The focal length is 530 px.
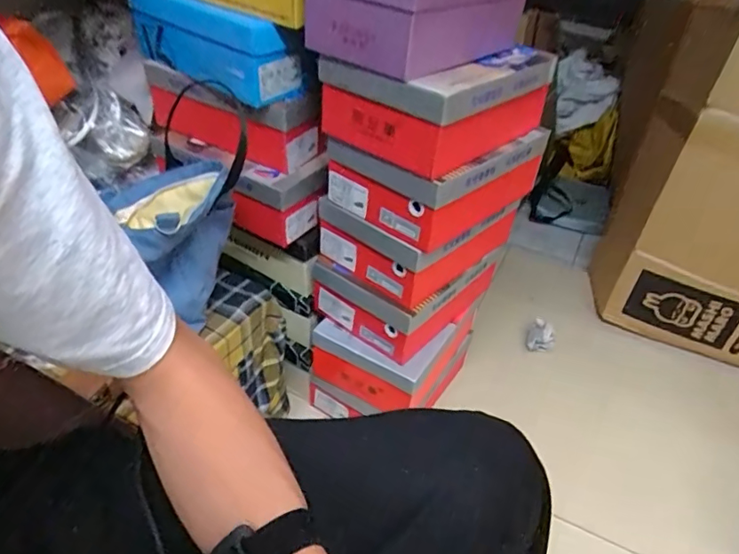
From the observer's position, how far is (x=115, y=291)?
294 millimetres

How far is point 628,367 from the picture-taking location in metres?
1.264

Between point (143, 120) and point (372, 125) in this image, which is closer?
point (372, 125)

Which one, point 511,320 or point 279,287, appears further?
point 511,320

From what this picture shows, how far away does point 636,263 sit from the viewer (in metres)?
1.193

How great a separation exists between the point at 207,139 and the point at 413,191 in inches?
16.59

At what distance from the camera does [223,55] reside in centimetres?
79.9

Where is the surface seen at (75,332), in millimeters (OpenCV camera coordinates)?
(-158, 30, 286)

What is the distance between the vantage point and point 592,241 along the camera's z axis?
1.578m

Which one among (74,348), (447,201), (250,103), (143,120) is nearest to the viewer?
(74,348)

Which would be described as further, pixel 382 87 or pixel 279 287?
pixel 279 287

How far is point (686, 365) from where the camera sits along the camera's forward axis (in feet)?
4.017

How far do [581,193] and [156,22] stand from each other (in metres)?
1.255

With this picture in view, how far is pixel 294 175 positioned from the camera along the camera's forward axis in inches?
34.98

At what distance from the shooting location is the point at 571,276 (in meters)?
1.380

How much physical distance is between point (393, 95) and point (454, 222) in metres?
0.196

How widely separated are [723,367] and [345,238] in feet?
3.090

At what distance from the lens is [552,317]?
4.376ft

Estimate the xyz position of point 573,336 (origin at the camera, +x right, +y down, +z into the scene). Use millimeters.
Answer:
(504, 146, 1312)

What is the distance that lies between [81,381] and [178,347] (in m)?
0.367

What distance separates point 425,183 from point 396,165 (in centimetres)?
5.0

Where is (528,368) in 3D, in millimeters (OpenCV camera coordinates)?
(396, 227, 1325)

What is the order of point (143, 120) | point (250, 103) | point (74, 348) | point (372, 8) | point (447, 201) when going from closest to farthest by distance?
point (74, 348) < point (372, 8) < point (447, 201) < point (250, 103) < point (143, 120)
